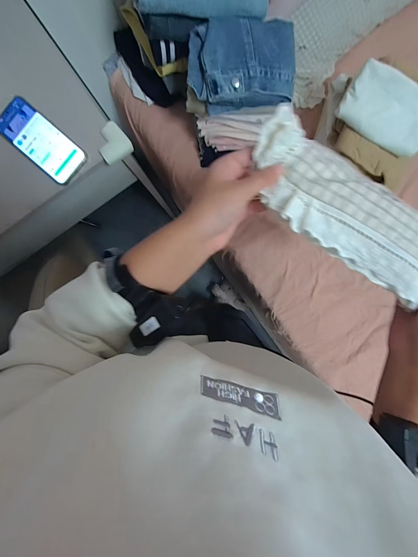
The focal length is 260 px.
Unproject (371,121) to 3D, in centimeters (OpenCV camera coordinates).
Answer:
(38.2, -37.0, 61.5)

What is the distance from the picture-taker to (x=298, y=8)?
0.684m

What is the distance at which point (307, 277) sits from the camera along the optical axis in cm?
80.0

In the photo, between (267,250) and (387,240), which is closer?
(387,240)

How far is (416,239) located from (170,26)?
0.634m

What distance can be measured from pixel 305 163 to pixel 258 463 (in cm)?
26.2

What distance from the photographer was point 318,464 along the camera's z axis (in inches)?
6.56

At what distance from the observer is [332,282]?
797 millimetres

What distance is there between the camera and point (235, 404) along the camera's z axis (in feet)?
0.592

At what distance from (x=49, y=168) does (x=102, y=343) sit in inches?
14.91

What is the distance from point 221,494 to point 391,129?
797 mm

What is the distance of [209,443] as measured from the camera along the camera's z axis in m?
0.150

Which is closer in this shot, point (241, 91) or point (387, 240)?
point (387, 240)

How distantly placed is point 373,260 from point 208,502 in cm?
25.8

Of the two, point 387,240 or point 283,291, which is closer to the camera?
point 387,240

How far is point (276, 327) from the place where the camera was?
865mm

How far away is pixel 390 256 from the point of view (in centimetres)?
26.4

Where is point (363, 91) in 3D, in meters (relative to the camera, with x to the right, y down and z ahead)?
(0.349, -0.424, 0.592)

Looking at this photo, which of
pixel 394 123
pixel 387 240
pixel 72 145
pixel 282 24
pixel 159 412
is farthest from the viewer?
pixel 394 123

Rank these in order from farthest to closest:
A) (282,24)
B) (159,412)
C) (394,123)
(394,123) > (282,24) > (159,412)

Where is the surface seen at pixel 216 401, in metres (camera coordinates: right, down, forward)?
(0.005, 0.084, 0.178)

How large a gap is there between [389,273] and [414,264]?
0.077ft

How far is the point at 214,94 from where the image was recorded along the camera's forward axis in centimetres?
56.2
